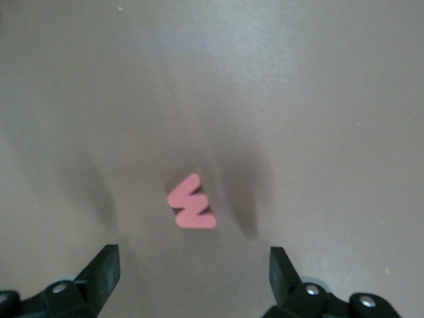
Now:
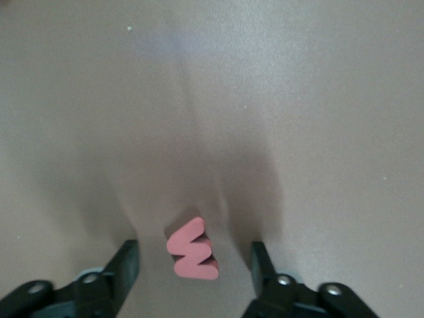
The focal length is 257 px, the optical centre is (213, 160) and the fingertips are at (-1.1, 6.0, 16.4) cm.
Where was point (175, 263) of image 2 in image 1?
[177, 215]
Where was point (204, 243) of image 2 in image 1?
[201, 195]
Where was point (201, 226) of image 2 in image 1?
[198, 181]
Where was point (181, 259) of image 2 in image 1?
[182, 211]
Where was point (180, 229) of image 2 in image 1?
[179, 185]
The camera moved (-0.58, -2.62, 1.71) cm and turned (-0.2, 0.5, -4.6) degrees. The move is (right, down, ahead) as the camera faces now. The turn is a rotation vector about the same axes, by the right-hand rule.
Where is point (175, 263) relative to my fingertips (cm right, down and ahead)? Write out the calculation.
Match in image 1: (177, 215)
Lens distortion: small
With the camera's turn undone = (177, 215) rotated by (0.2, -0.5, 4.6) degrees = (170, 211)
Disparity in y = 211 - 263 = -52 px
Pixels from centre = 211 - 160 = 51 px
Depth = (focal length * move down - pixels from centre * move ahead) / disparity = (257 * (-2.62) - 51 * 1.71) / (-52) = (-673.34 - 87.21) / (-52) = -760.55 / (-52) = 14.6 cm
Right of the camera = (x - centre x) * depth / focal length = (175 - 213) * 14.6 / 257 = -2.2 cm
Down from the camera = (y - centre y) * depth / focal length = (263 - 160) * 14.6 / 257 = 5.9 cm
From the fingertips = (right, down, depth) - fingertips = (-2.2, 5.9, 14.6) - (-1.1, 6.0, 16.4) = (-1.1, -0.1, -1.8) cm
Between the fingers? yes
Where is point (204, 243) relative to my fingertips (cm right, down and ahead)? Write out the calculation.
Match in image 1: (201, 195)
Lens distortion: small
With the camera's turn undone = (201, 195) rotated by (0.2, -0.5, 4.6) degrees = (196, 193)
Disparity in y = 193 - 243 = -50 px
Pixels from centre = 193 - 160 = 33 px
Depth = (focal length * move down - pixels from centre * move ahead) / disparity = (257 * (-2.62) - 33 * 1.71) / (-50) = (-673.34 - 56.43) / (-50) = -729.77 / (-50) = 14.6 cm
Right of the camera = (x - centre x) * depth / focal length = (204 - 213) * 14.6 / 257 = -0.5 cm
Down from the camera = (y - centre y) * depth / focal length = (243 - 160) * 14.6 / 257 = 4.7 cm
From the fingertips = (right, down, depth) - fingertips = (-0.5, 4.7, 14.6) - (-1.1, 6.0, 16.4) = (0.6, -1.3, -1.8) cm
Between the fingers? maybe
